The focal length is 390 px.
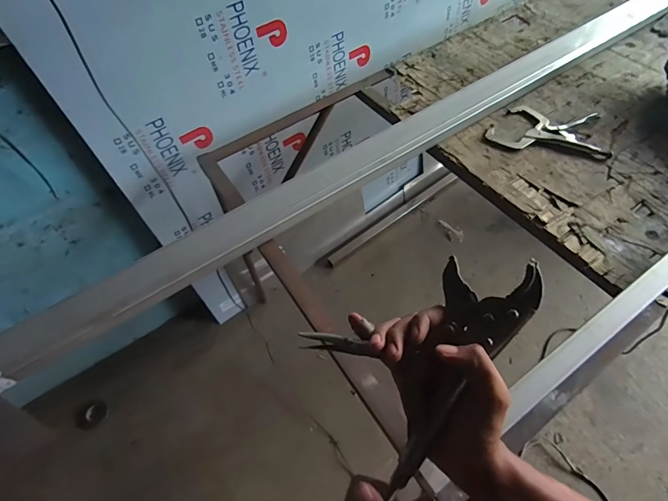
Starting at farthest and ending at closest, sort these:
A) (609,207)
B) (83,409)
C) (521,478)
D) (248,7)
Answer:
(83,409) > (248,7) > (609,207) > (521,478)

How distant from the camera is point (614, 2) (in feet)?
4.33

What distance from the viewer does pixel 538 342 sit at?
1.49 meters

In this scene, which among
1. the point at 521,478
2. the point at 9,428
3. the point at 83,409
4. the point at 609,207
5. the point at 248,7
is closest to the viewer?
the point at 521,478

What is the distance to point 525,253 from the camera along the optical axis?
1.55 meters

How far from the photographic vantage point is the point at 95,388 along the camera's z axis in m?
1.48

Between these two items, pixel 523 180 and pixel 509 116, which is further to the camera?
pixel 509 116

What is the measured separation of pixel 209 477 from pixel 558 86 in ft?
5.68

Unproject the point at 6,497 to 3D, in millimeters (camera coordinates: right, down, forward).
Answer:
(-1057, 795, 1252)

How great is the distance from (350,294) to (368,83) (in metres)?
0.87

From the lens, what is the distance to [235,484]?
4.569 ft

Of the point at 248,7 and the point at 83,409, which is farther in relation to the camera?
the point at 83,409

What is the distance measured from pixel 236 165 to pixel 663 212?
111.7cm

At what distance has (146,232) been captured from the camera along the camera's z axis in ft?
3.93

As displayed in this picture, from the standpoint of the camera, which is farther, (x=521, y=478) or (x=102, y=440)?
(x=102, y=440)

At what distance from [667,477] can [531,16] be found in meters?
1.54

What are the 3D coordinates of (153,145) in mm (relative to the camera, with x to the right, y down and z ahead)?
(-474, -276, 1019)

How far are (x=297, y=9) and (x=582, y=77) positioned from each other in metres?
0.81

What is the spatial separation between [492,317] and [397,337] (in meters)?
0.08

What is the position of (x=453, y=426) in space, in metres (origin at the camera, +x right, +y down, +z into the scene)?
(0.091, 0.134, 0.296)

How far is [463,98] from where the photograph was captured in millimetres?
1065

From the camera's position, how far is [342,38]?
1181 millimetres

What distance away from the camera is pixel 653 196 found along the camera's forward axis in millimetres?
853
